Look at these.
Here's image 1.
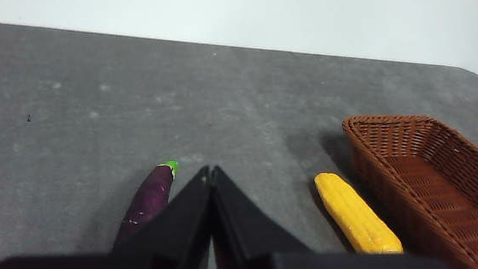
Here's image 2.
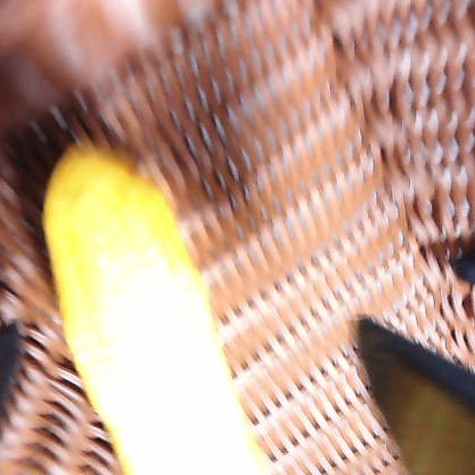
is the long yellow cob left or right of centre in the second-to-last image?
right

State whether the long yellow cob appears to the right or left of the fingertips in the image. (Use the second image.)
left

